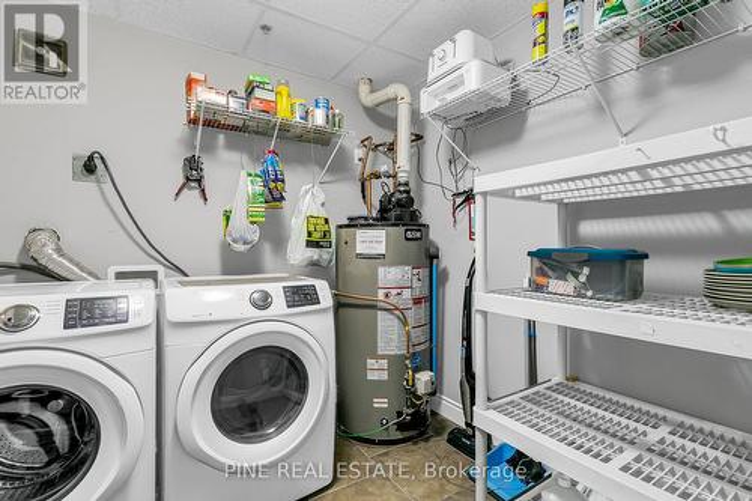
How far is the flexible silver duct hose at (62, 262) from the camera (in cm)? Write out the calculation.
Opposite edges: (31, 228), (80, 281)
Real size ~ 29.5 cm
Size in pixels = sqrt((80 - 31)**2 + (281 - 228)**2) = 72 px
Focal length ~ 350 px
Depth = focal length * real size / size in pixels = 350 * 29.5 / 72 = 143.4 cm
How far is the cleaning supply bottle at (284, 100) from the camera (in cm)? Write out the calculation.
Opposite edges: (282, 80), (284, 119)
Real size ~ 20.3 cm
Size in pixels = sqrt((284 - 282)**2 + (119 - 80)**2) = 39 px
Depth = focal length * real size / size in pixels = 350 * 20.3 / 39 = 182.2 cm
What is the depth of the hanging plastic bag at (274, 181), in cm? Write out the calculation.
Opposite edges: (267, 149), (279, 207)
Real size ~ 30.6 cm
Size in pixels = sqrt((279 - 267)**2 + (207 - 149)**2) = 59 px
Depth = focal length * real size / size in pixels = 350 * 30.6 / 59 = 181.5 cm
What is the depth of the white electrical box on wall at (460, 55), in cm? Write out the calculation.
Opposite edges: (426, 67), (493, 46)
Real size ~ 30.7 cm
Size in pixels = sqrt((493 - 426)**2 + (67 - 46)**2) = 70 px
Depth = focal length * real size / size in pixels = 350 * 30.7 / 70 = 153.5 cm
